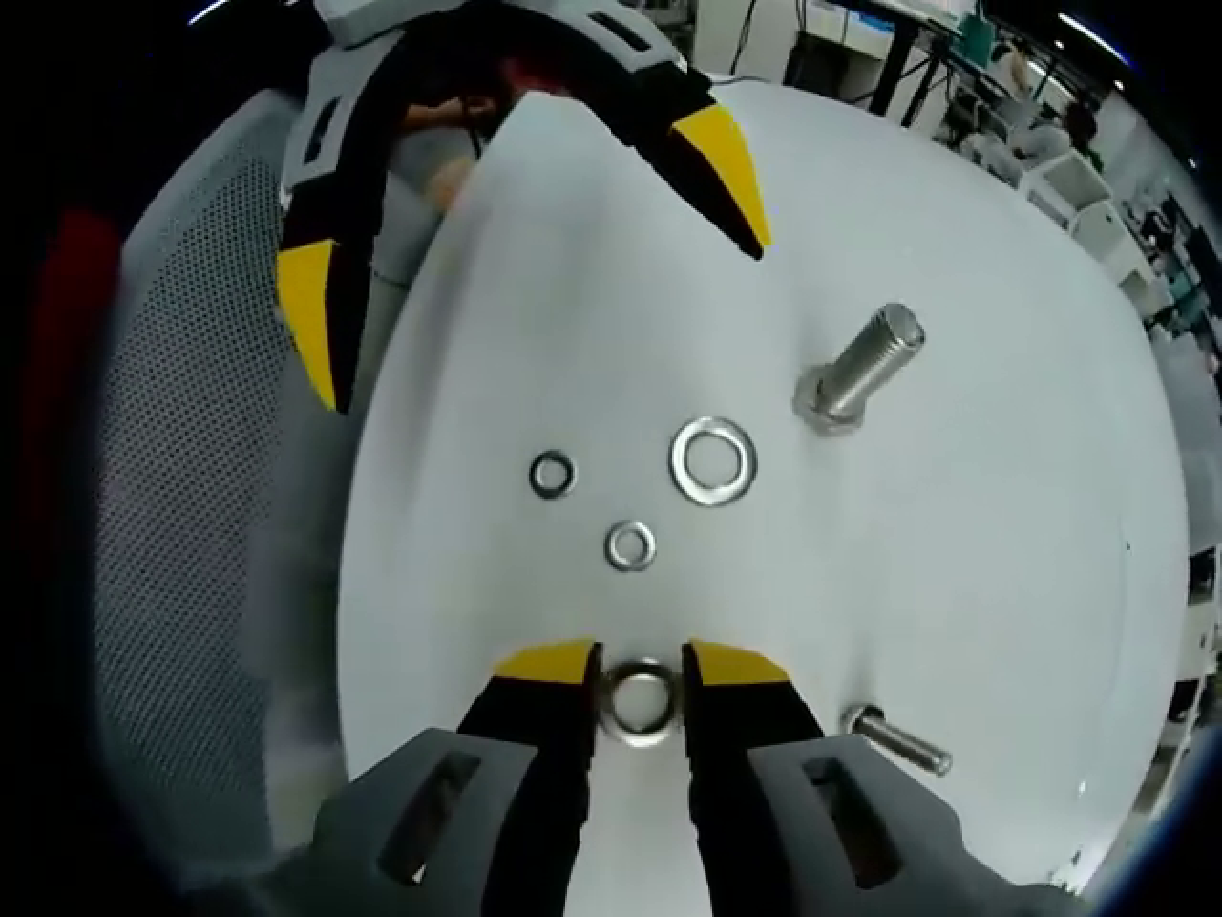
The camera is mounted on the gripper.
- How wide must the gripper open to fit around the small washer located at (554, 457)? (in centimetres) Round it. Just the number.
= 2
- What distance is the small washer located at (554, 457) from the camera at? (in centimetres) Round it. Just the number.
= 16
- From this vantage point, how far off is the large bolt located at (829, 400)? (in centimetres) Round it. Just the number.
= 14
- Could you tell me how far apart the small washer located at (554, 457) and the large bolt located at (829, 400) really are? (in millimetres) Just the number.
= 111
